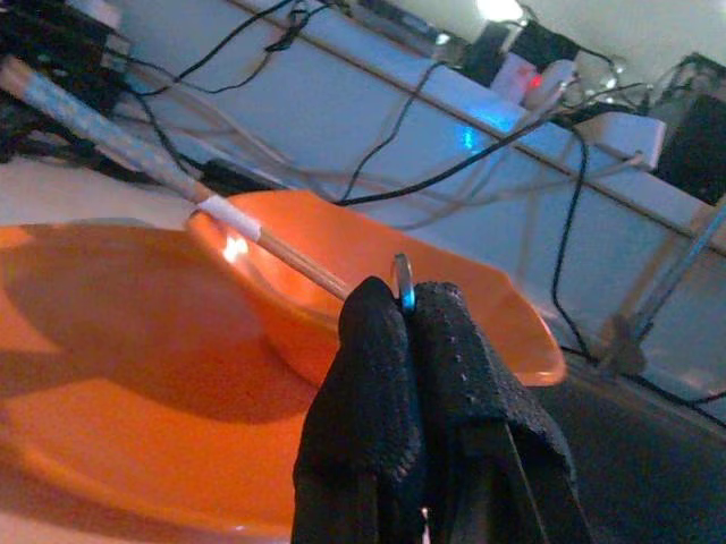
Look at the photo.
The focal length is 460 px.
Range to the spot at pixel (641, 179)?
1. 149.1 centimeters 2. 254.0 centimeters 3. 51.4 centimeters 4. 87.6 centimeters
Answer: 3.
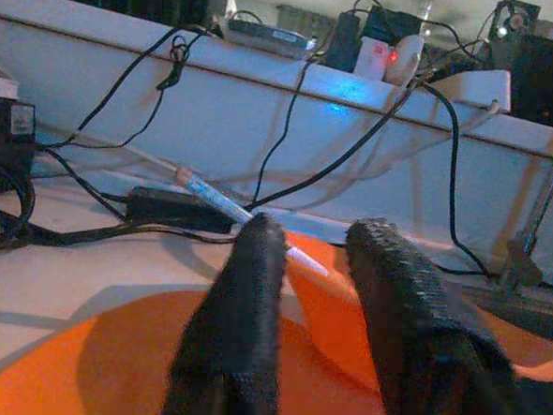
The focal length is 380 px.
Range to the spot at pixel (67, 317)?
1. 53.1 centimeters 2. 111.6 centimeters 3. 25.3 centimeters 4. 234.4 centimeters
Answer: 3.
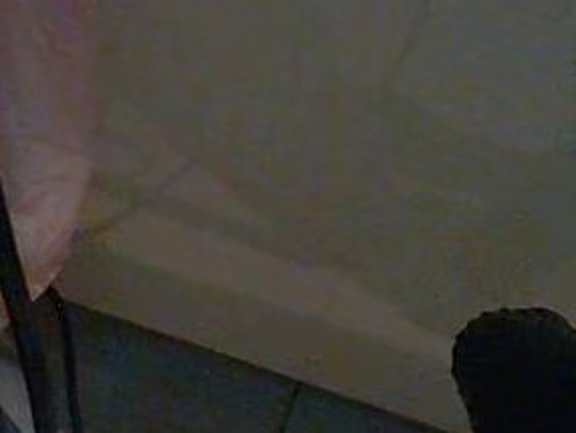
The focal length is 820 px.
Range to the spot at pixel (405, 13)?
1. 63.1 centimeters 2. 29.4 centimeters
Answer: 2.
